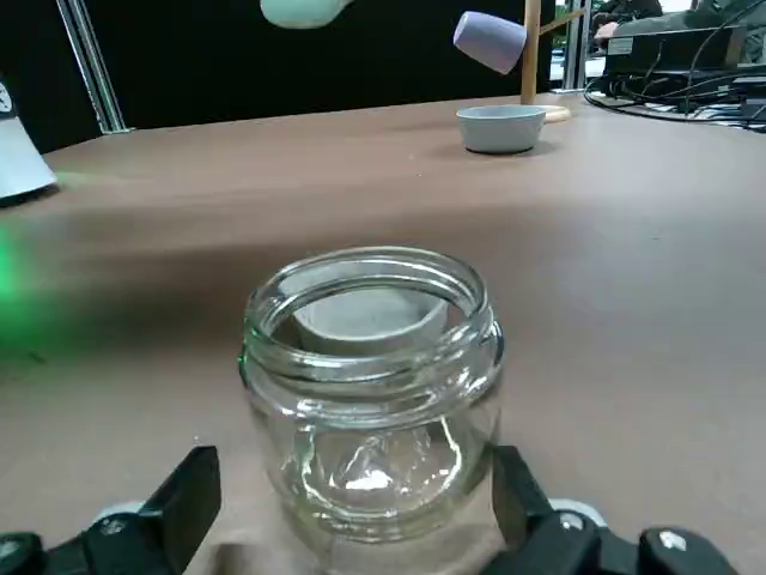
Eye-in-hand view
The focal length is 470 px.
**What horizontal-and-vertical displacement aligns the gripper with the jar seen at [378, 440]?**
right by 0.7 centimetres, up by 0.3 centimetres

